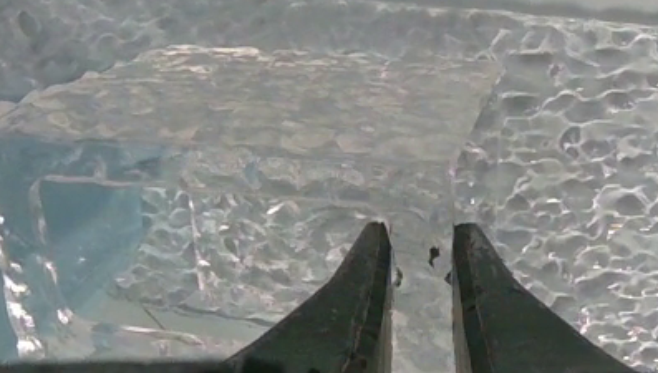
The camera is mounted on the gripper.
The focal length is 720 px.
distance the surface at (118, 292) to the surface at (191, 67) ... 98 mm
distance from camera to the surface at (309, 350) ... 83 mm
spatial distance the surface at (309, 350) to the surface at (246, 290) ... 176 mm
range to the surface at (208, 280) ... 261 mm
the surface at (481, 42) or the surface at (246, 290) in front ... the surface at (481, 42)
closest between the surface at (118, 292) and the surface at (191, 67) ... the surface at (191, 67)
